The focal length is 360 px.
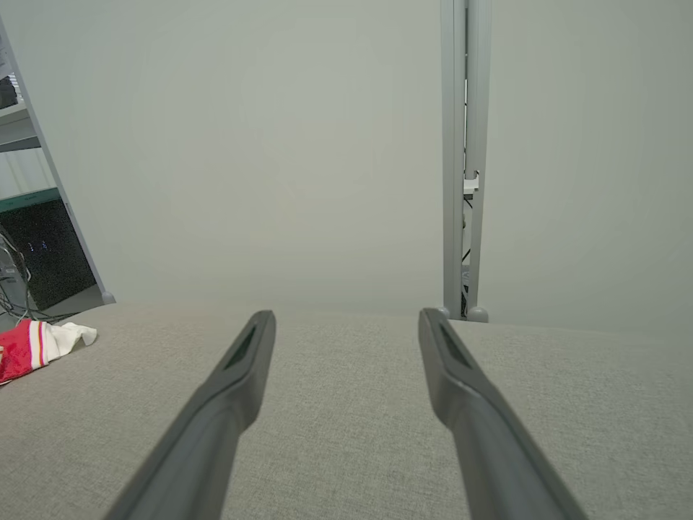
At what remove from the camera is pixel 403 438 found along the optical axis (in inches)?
10.15

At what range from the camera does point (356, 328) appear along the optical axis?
1.398 feet

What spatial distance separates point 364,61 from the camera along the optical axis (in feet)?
1.937

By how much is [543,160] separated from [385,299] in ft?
1.227

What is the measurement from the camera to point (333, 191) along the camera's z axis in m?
0.688

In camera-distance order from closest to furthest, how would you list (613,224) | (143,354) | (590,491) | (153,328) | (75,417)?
(590,491) < (75,417) < (143,354) < (153,328) < (613,224)

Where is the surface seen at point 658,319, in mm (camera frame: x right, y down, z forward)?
(525, 100, 594)

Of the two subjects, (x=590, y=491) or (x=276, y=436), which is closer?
(x=590, y=491)

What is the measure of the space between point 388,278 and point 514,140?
0.329m

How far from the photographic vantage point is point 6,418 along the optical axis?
1.055 ft

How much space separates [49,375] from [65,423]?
0.387 feet

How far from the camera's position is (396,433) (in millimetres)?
262

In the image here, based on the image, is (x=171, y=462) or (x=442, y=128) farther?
(x=442, y=128)

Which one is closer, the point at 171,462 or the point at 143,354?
the point at 171,462

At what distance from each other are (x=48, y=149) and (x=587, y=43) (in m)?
1.138

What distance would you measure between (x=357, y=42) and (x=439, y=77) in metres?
0.147

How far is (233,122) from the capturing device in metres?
0.697

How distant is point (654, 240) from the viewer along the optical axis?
1.817 ft

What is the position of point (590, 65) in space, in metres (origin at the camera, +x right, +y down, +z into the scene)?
(0.348, -0.278, 0.501)

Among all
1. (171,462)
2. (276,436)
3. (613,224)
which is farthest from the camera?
(613,224)

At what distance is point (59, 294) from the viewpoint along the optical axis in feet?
5.276

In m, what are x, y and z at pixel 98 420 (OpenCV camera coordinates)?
(-0.218, 0.141, 0.305)

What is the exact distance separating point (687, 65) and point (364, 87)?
1.482 ft
